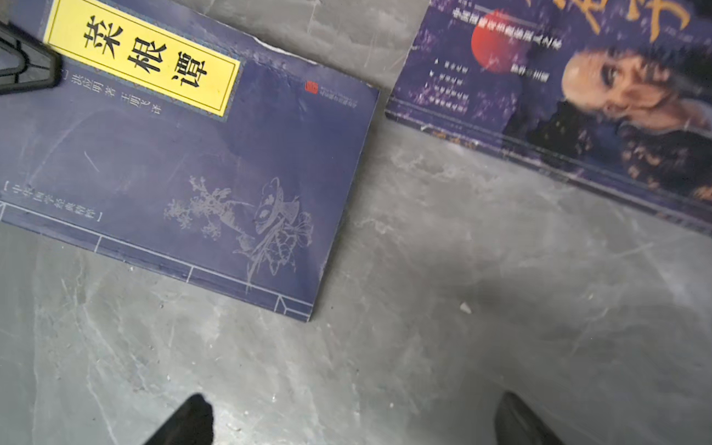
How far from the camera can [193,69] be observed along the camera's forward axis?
7.66 inches

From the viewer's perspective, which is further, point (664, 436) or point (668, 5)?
point (668, 5)

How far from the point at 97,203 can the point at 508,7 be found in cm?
26.2

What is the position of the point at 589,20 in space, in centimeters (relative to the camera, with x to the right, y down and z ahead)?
(13.8, -11.2, 21.6)

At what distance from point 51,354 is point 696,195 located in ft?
1.25

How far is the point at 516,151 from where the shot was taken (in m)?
0.21

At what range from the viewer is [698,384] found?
17.8 centimetres

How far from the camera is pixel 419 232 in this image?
0.723 ft

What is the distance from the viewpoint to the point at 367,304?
21.4 centimetres

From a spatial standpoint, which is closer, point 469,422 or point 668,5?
point 469,422

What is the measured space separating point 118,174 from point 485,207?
20.4 cm

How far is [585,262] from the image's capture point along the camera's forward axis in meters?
0.20

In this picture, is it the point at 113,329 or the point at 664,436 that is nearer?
the point at 664,436

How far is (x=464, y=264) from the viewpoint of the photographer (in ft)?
0.69

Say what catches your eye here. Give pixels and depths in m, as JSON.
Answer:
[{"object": "navy book", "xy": [169, 156], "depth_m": 0.198}, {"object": "purple portrait book", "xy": [625, 71], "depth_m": 0.208}]

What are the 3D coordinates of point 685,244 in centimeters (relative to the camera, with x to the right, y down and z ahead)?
(16.9, 1.0, 19.5)

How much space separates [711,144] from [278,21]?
0.934ft

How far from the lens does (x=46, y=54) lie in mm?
177
